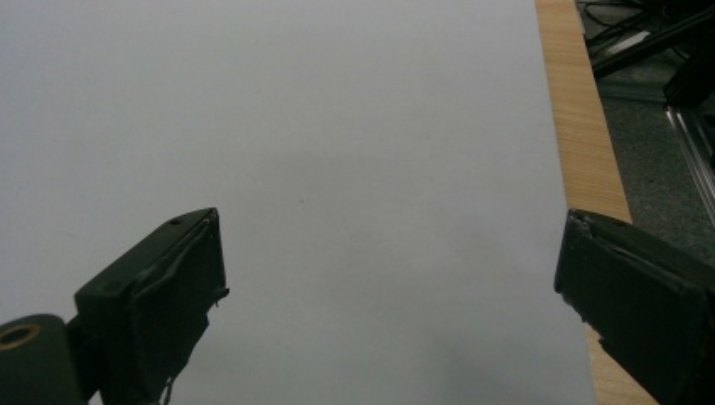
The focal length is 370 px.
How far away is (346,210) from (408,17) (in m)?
0.160

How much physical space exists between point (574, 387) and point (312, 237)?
111 mm

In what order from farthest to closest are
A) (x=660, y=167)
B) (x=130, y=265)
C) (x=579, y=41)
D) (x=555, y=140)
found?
(x=660, y=167) > (x=579, y=41) > (x=555, y=140) > (x=130, y=265)

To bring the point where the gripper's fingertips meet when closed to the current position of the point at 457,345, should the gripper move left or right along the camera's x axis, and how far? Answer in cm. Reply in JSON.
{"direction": "right", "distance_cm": 2.8}

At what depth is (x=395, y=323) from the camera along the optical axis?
0.451 feet

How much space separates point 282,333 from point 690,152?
1.325m

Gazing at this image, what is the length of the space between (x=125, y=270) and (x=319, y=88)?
166mm

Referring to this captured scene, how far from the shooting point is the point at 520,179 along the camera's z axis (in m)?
0.173

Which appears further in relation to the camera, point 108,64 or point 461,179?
point 108,64

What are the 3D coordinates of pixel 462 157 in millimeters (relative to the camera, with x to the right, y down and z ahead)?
(52, -22, 181)

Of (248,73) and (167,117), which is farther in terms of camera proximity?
(248,73)

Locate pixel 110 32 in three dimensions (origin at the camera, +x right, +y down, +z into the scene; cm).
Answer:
(-16.5, -11.3, 24.4)

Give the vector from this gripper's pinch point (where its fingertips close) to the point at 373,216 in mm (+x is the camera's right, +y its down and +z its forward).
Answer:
(-1, 0, 50)

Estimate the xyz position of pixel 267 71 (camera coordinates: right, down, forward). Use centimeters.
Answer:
(-5.3, -7.8, 21.8)

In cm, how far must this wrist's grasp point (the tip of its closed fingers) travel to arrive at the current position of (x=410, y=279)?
4.4

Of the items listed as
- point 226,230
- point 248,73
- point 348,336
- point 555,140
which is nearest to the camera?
point 348,336

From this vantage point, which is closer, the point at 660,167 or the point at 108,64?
the point at 108,64

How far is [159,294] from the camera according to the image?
2.50 inches

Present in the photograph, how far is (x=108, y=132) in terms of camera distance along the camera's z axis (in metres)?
0.192

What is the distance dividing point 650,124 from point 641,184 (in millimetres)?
257

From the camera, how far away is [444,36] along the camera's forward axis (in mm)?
236

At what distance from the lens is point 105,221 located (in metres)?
0.162

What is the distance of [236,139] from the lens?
0.620 ft

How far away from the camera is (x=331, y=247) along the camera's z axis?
0.507ft

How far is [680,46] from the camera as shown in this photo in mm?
1117

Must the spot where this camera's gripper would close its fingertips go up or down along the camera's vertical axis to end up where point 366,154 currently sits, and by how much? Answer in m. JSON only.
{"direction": "up", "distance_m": 0.030}
